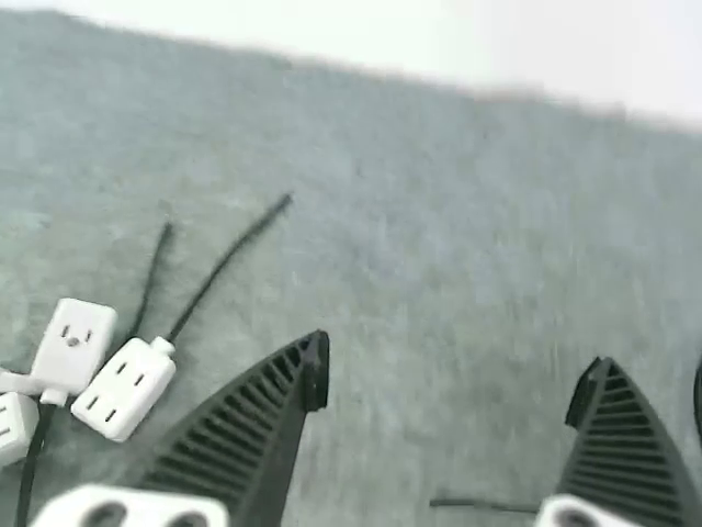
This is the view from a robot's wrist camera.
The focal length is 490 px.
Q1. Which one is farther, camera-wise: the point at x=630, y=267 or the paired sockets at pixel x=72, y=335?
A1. The point at x=630, y=267 sits farther back.

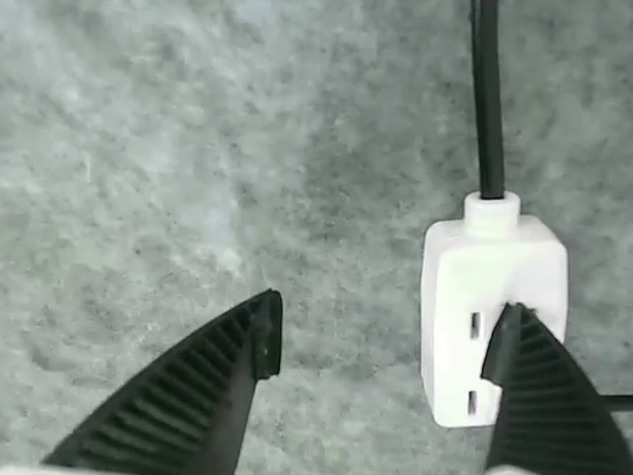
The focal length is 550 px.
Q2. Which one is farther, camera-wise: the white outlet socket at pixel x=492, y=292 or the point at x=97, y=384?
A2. The point at x=97, y=384 sits farther back.

